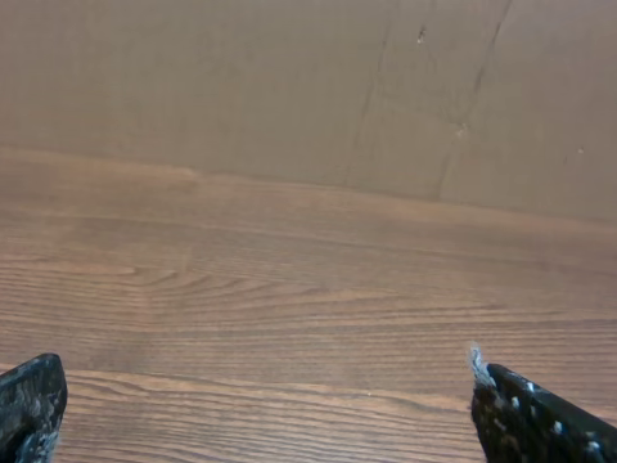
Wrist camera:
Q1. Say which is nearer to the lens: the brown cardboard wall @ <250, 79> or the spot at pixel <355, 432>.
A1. the spot at pixel <355, 432>

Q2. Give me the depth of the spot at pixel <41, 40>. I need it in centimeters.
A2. 50.7 cm

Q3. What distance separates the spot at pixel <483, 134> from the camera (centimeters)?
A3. 63.2 cm

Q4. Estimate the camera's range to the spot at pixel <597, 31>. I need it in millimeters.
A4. 577 mm

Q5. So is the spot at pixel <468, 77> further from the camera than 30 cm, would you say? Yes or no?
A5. yes

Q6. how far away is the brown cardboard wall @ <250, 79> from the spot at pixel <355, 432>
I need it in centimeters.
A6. 45.2 cm

